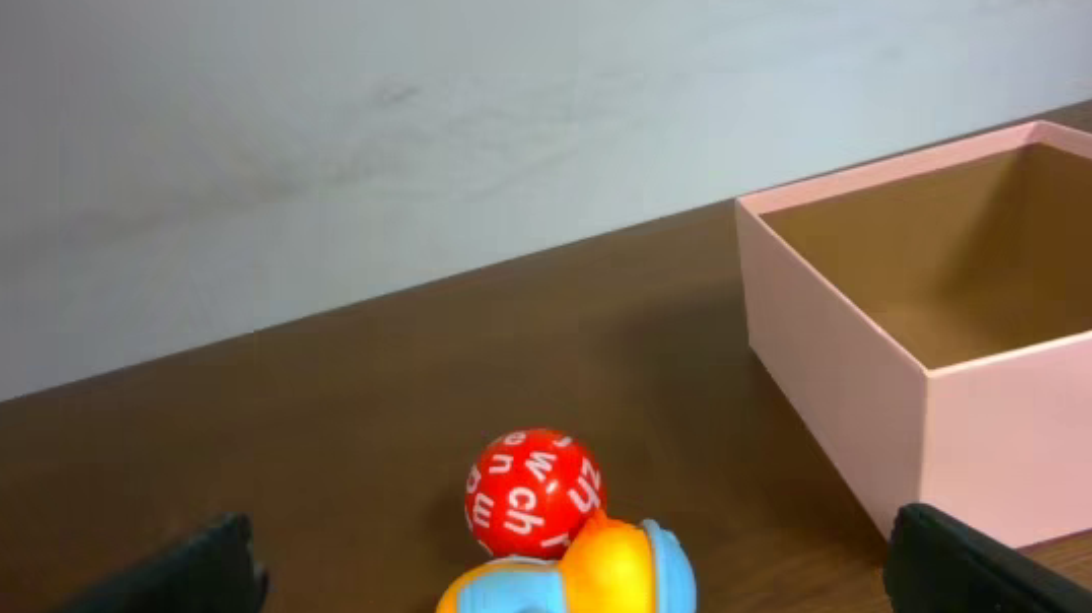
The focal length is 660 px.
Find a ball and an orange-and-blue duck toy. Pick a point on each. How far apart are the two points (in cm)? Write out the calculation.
Ball: at (534, 490), depth ≈ 28.8 cm
Orange-and-blue duck toy: at (611, 595), depth ≈ 24.5 cm
Difference across the image ≈ 4.2 cm
Depth difference = 28.8 - 24.5 = 4.3 cm
Distance = √(difference across the image² + depth difference²) = √(4.2² + 4.3²) = 6.0 cm
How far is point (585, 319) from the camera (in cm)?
51.0
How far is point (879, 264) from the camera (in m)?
0.410
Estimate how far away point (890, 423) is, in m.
0.254
